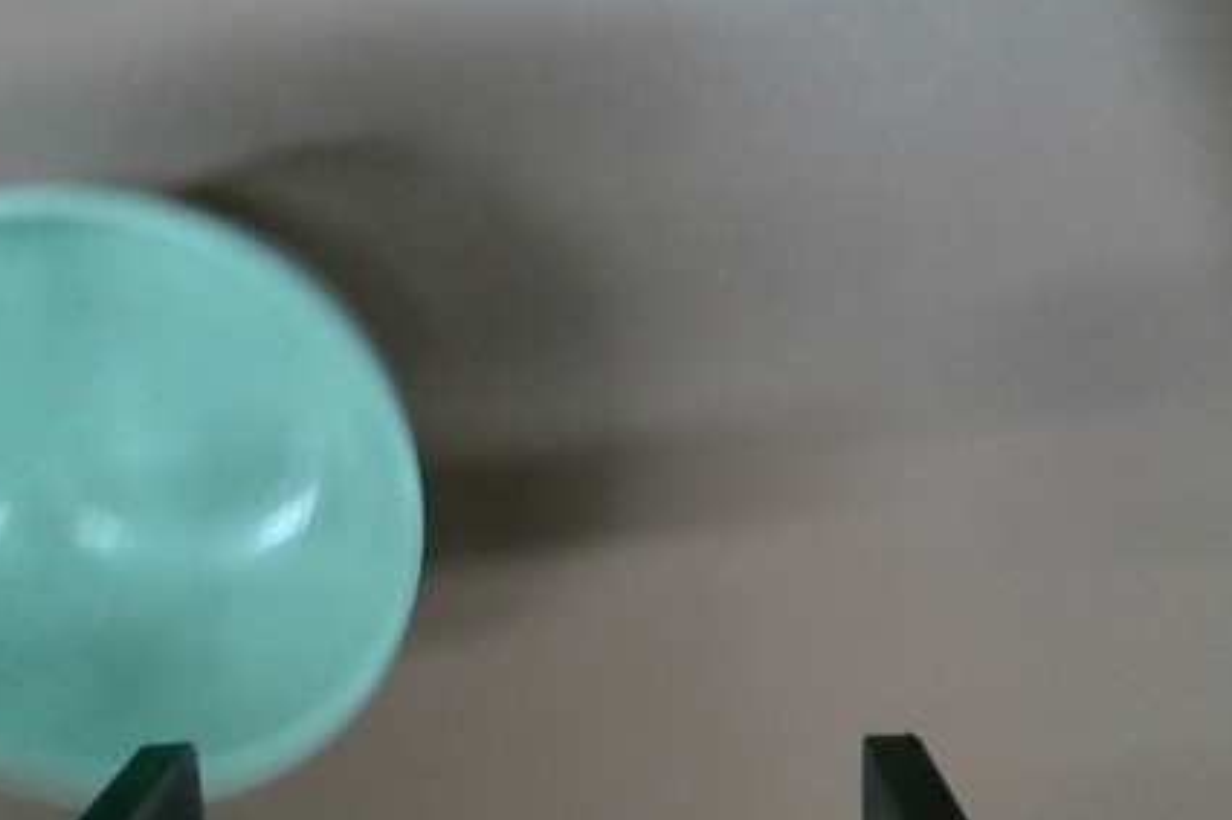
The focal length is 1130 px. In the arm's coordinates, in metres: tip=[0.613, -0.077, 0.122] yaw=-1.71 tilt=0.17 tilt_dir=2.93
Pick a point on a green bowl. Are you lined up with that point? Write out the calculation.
Green bowl: pixel (91, 491)
Where the gripper would land: (568, 437)
Error right in the image ≈ -0.120 m
Error up in the image ≈ -0.009 m
Image right, in the arm's axes = (cos(yaw), sin(yaw)) = (cos(-1.71), sin(-1.71)) = (-0.139, -0.990)
Image up, in the arm's axes = (-sin(yaw), cos(yaw)) = (0.990, -0.139)
Move = error right × image right + error up × image up = -0.120 × (-0.139, -0.990) + (-0.009) × (0.990, -0.139) = (0.008, 0.120) m
Target = tip + move = (0.613, -0.077) + (0.008, 0.120) = (0.621, 0.043) m
Distance to move = √(0.008² + 0.120²) = 0.120 m
Lined up (within 0.02 m)? 0.120 ≥ 0.02, so no
